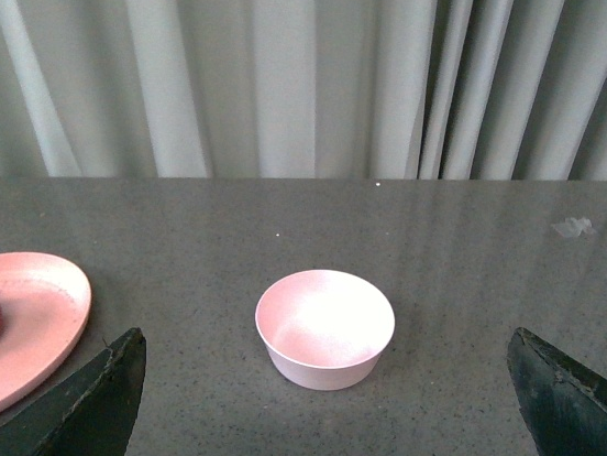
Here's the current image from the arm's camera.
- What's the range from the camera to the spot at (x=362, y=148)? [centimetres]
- Looks like 71.6 centimeters.
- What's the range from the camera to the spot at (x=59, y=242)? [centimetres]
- Looks like 55.7 centimeters.
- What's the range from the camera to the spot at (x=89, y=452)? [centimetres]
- Looks like 7.4 centimeters.
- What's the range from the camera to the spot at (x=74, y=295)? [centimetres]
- Looks like 45.4 centimeters.
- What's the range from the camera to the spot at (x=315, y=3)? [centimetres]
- Looks like 57.4 centimeters.
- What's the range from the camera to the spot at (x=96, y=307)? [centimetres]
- Looks like 44.9 centimeters.
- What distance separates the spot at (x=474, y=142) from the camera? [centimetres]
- About 67.3 centimeters from the camera.
